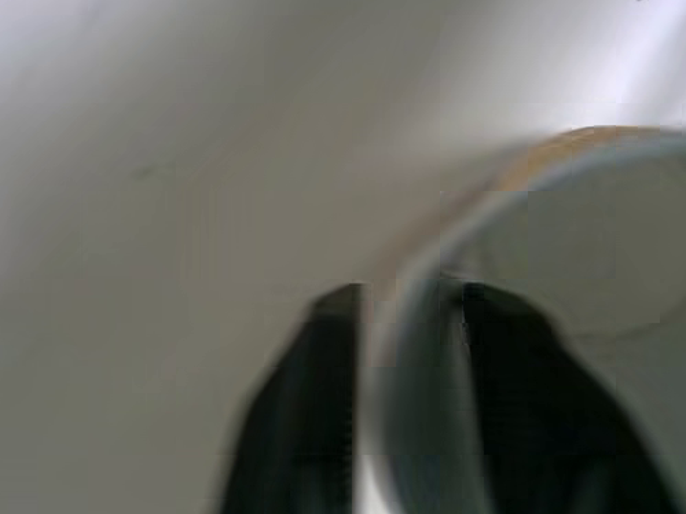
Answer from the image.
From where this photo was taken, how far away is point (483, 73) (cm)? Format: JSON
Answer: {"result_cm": 14.0}
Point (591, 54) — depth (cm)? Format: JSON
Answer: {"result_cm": 14.0}
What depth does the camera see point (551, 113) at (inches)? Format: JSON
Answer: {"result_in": 5.5}
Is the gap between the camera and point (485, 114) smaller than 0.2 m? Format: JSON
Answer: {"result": true}
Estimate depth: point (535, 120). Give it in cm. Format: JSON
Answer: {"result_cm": 13.9}
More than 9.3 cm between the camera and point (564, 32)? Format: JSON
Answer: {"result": true}
